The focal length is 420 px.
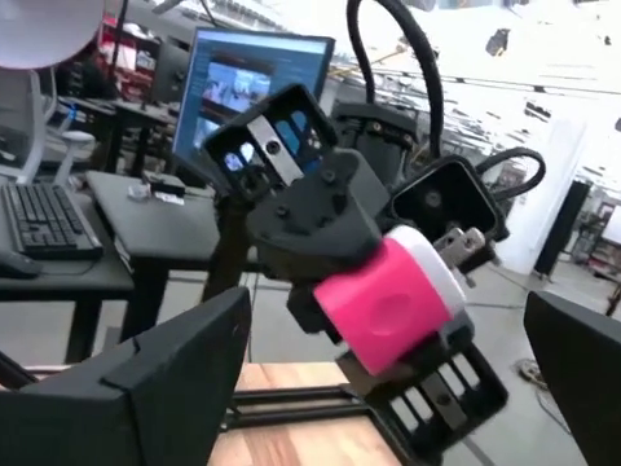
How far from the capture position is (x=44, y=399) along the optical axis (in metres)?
0.047

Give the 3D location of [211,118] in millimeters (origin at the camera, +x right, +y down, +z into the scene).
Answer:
(-282, -330, 1243)

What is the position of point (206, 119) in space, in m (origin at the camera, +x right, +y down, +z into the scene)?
(-0.304, -0.334, 1.272)

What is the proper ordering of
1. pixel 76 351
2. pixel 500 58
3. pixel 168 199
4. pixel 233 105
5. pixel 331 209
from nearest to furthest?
pixel 331 209, pixel 233 105, pixel 168 199, pixel 76 351, pixel 500 58

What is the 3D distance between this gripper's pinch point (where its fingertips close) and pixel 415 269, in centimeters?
1.2

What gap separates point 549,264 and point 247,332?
6.414 metres

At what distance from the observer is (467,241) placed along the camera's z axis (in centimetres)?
20.3

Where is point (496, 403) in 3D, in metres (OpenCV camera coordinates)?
(0.088, 0.081, 0.190)

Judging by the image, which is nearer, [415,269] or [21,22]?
[415,269]

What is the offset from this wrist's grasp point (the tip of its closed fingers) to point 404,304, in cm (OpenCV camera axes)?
(0.4, 0.0, 0.3)

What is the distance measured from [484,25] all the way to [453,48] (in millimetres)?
453

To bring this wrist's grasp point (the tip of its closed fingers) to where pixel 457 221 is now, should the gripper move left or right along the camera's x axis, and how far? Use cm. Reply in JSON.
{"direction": "right", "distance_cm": 5.5}

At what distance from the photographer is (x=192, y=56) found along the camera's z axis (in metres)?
1.380

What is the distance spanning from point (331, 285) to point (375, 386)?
0.083 meters

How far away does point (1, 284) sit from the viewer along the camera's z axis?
0.848 meters

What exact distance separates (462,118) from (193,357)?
5.991 metres

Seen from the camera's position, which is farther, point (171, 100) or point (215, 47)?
point (171, 100)

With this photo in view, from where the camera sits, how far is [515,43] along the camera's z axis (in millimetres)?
4851

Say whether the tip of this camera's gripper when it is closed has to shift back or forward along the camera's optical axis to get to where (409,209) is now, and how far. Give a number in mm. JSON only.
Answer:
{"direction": "forward", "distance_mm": 106}

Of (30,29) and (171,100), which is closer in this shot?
(30,29)

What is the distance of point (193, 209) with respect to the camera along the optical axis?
138.1cm

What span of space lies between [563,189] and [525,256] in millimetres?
1115

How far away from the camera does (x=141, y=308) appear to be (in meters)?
1.029

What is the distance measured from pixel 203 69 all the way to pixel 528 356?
145.25 inches

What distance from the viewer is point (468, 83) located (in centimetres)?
531.8

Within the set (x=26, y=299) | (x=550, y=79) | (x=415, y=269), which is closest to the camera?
(x=415, y=269)

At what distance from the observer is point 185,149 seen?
1.375 metres
